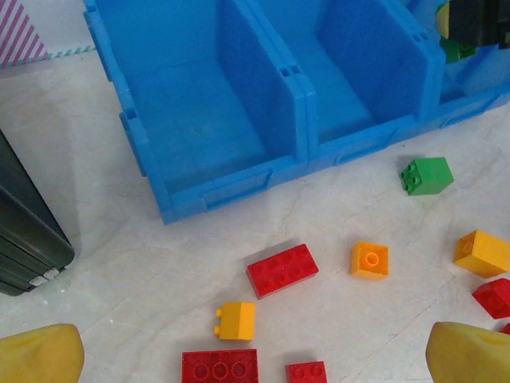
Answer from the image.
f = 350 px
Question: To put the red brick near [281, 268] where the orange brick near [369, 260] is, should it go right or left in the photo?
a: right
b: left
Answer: a

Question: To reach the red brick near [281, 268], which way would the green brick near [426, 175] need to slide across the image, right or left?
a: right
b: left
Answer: b

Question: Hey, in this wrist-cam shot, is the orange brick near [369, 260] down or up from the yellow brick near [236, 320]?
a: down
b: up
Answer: b

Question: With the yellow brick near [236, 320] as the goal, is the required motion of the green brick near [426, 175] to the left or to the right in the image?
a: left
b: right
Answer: a

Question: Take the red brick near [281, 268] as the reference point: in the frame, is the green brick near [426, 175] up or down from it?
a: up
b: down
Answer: a

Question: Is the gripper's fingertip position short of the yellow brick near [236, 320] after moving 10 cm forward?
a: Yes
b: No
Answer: a

